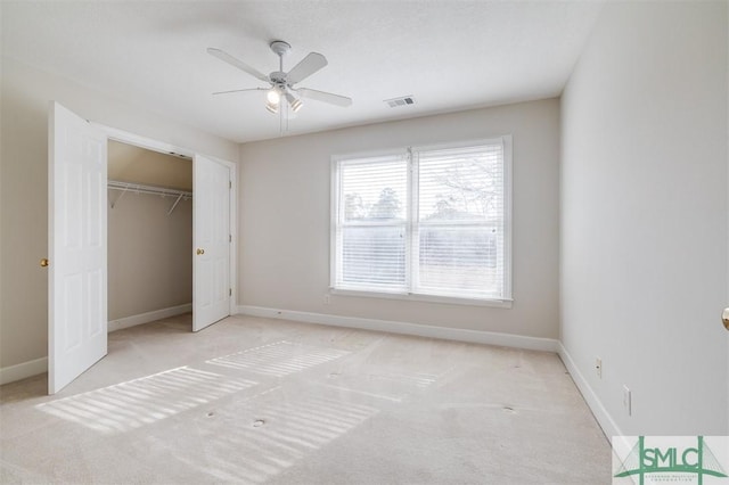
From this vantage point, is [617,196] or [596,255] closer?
[617,196]

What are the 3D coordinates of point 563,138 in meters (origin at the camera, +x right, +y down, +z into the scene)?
(1.93, -1.01, 3.17)

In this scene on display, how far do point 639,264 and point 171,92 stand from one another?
13.2ft

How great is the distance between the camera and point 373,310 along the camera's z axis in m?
4.14

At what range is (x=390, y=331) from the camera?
4.02 meters

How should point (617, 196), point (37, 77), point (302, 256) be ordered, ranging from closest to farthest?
point (617, 196) < point (37, 77) < point (302, 256)

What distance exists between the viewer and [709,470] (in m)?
1.13

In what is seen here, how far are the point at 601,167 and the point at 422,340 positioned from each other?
242 cm

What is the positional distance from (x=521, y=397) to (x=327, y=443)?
1.44 m

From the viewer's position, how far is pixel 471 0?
1.99 metres

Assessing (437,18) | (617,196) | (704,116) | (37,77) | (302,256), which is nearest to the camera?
(704,116)

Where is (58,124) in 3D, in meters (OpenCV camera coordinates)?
(-2.33, -0.90, 2.48)

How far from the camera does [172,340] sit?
3.71 m

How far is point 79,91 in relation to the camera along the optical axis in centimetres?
308

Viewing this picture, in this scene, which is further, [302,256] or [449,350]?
[302,256]

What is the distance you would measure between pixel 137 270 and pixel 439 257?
4073 mm

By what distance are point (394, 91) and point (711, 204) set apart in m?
2.70

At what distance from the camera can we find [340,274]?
14.3 feet

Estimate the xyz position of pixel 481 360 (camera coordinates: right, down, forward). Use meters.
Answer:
(1.11, 1.12, 3.10)

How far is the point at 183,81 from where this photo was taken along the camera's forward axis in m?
3.03

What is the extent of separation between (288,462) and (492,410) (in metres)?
1.36

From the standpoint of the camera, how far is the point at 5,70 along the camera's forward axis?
8.61 feet

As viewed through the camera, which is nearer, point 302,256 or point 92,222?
point 92,222
